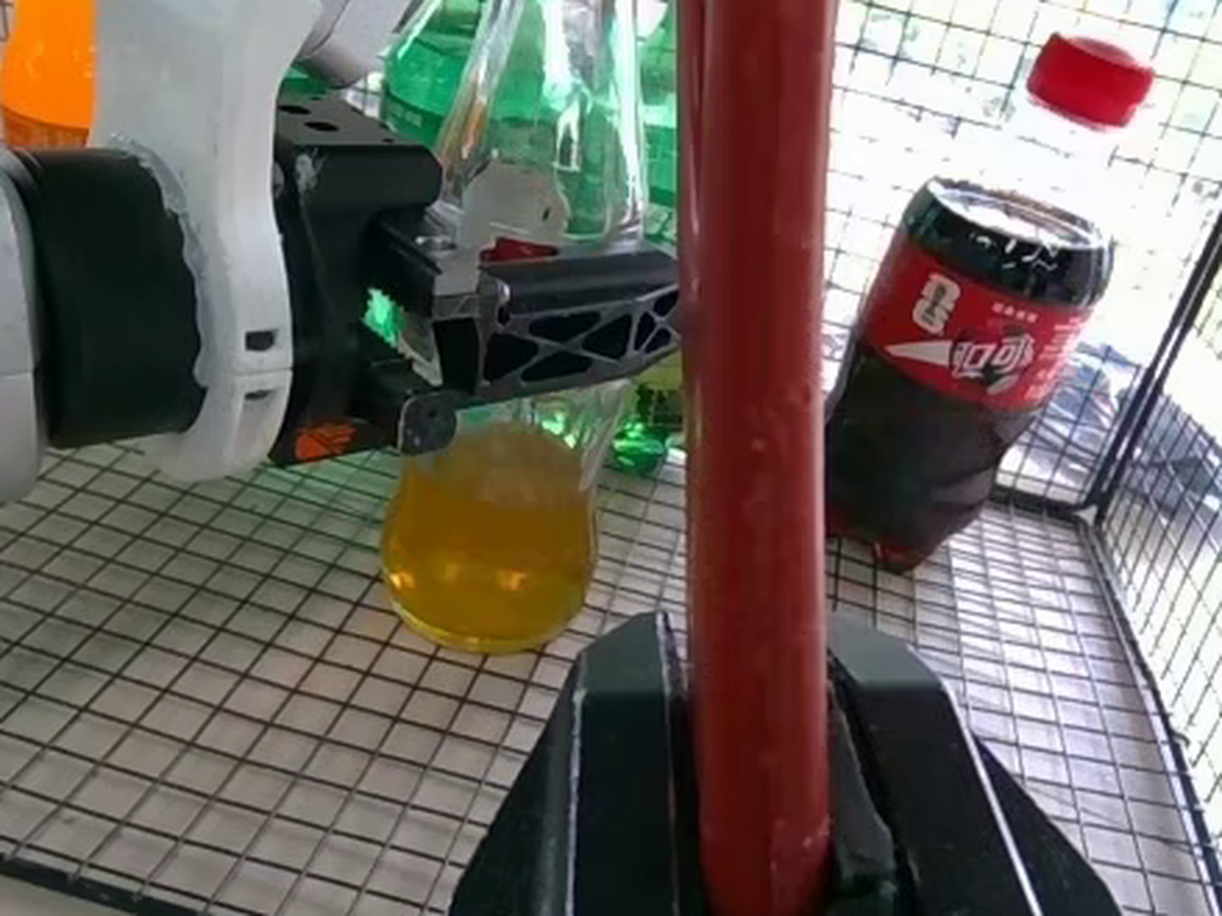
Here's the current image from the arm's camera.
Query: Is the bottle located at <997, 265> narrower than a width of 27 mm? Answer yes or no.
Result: No.
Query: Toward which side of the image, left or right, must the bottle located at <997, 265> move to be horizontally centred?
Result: left
